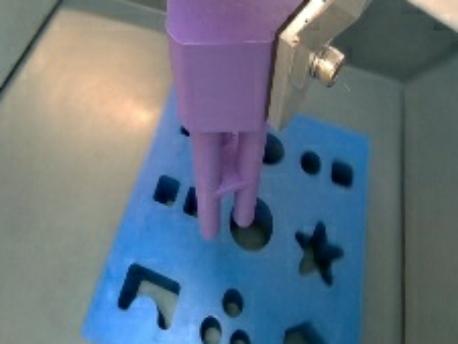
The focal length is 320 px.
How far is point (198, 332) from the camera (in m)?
0.268
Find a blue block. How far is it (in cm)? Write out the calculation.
Location: (304, 283)
Edge pixels: (119, 230), (362, 272)
Span in pixels = sqrt((362 - 119)^2 + (272 - 230)^2) = 247 px
True span: about 22.8 cm
Depth = focal length * true span / span in pixels = 320 * 22.8 / 247 = 29.5 cm
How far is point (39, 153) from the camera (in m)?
0.398
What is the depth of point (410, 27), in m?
0.386
